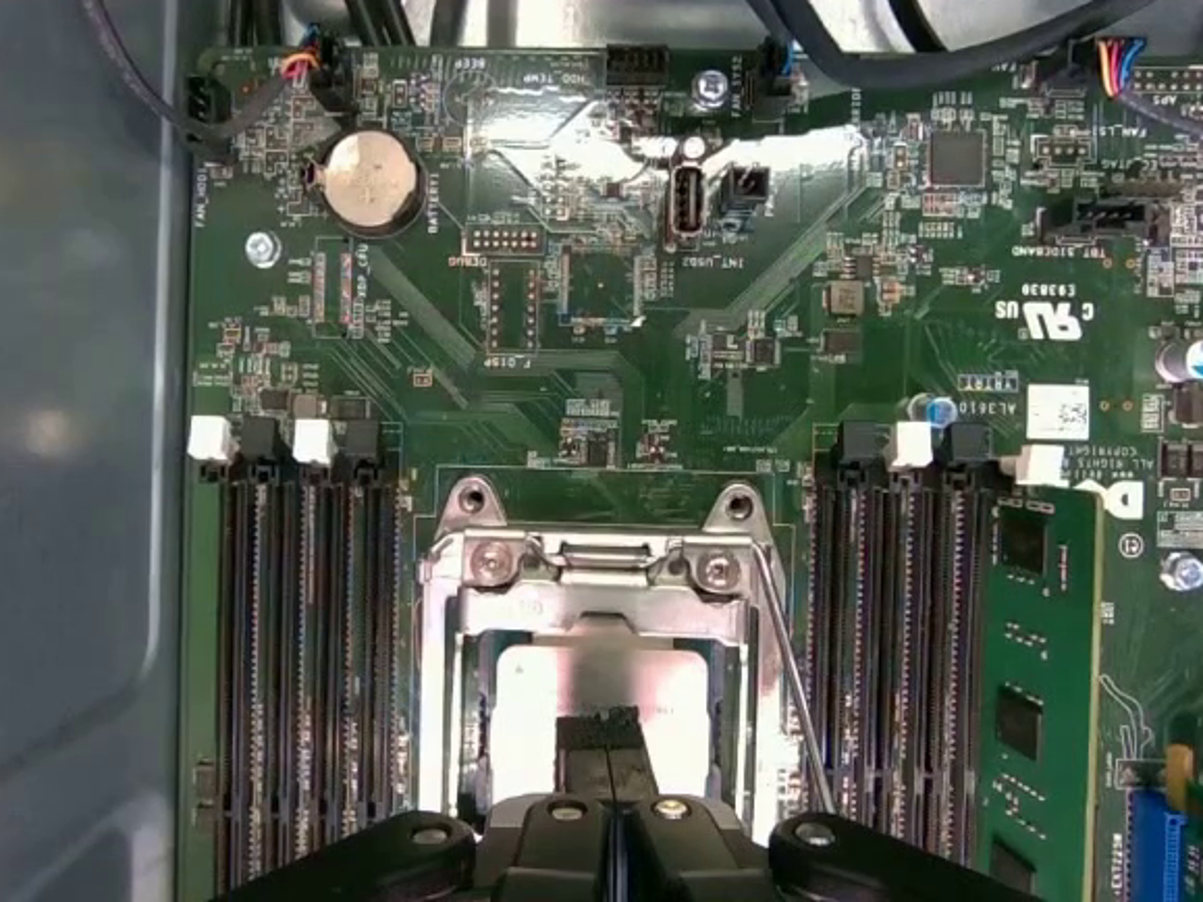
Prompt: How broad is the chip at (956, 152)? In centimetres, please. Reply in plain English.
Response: The estimated width of the chip at (956, 152) is 1.1 centimetres.

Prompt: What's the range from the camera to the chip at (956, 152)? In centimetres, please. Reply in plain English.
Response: The camera sees the chip at (956, 152) at a depth of 17.1 centimetres.

